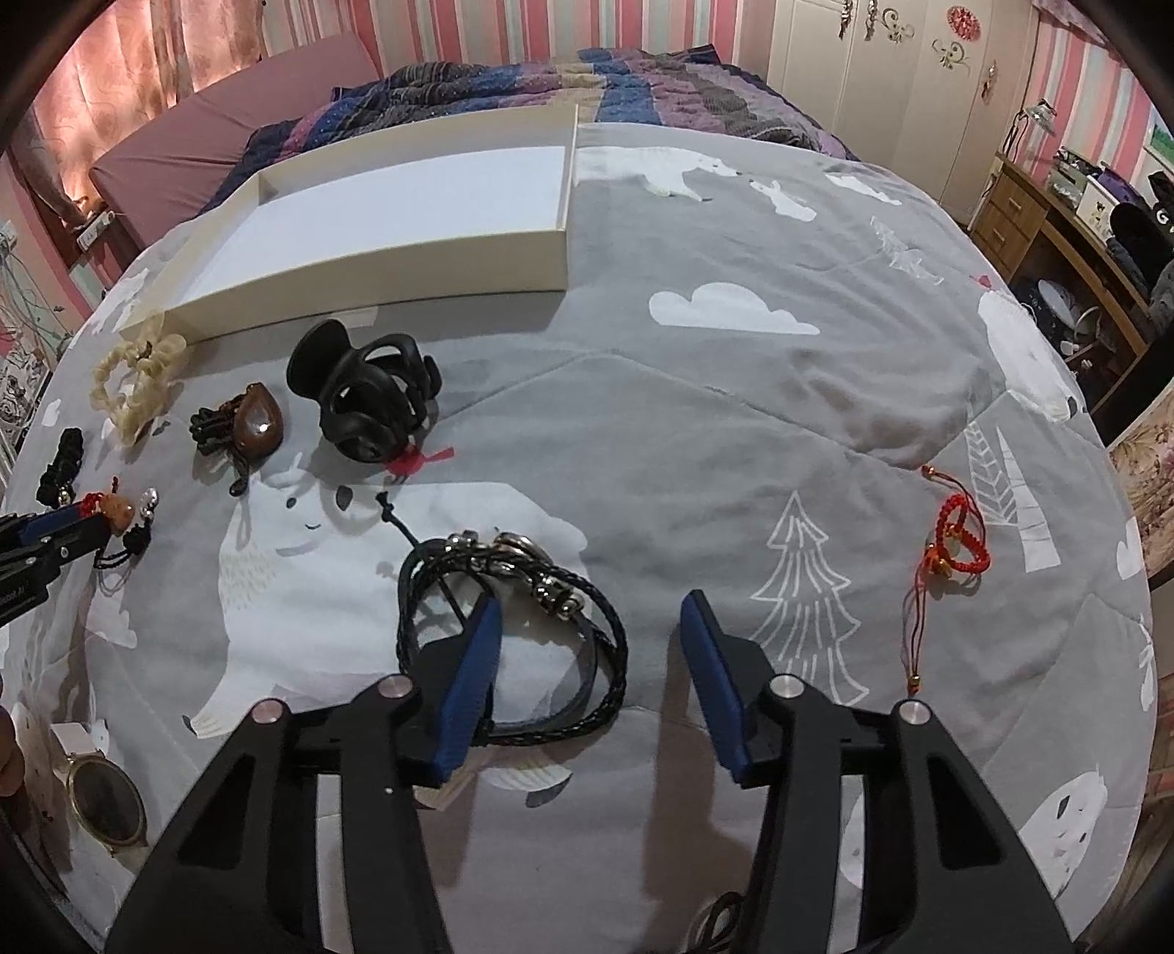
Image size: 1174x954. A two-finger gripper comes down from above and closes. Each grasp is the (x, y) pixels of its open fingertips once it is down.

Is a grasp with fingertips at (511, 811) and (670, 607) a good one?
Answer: No

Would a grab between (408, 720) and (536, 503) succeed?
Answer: Yes

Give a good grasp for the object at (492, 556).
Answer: [[511, 631], [586, 545]]

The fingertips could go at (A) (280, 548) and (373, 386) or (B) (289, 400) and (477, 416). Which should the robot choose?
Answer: B

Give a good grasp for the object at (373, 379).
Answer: [[303, 456], [454, 350]]

